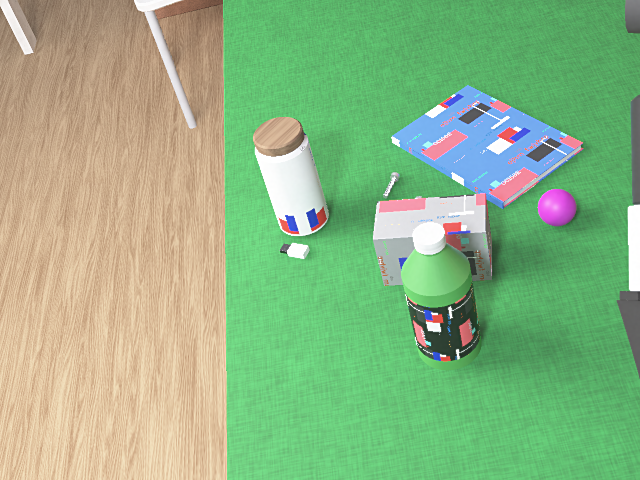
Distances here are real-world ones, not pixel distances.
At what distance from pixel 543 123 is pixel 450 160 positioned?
13.0cm

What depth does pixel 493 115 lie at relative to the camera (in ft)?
4.071

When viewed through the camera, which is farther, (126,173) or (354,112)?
(126,173)

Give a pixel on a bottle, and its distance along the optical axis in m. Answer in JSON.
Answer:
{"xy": [441, 300], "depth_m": 0.902}

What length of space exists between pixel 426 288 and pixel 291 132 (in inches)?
11.15

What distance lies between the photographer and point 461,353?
3.147 feet

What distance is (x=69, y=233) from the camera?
9.196 feet

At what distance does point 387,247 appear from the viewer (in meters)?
1.034

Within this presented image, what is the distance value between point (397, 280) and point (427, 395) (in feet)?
0.521

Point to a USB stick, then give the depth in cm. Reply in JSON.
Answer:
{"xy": [295, 250], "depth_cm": 114.0}

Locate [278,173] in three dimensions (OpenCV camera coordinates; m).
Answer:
(-0.048, -0.077, 1.093)

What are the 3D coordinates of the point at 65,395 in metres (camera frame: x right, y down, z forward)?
(-0.630, 0.385, 2.345)

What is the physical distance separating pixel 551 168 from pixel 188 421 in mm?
1308

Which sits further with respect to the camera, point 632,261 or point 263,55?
point 263,55

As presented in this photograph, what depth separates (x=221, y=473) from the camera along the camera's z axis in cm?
208.2

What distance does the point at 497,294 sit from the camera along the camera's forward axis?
1.034m

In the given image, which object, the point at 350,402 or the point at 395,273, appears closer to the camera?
the point at 350,402

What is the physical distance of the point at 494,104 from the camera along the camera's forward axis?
125.7cm

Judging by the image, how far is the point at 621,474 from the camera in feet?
2.794
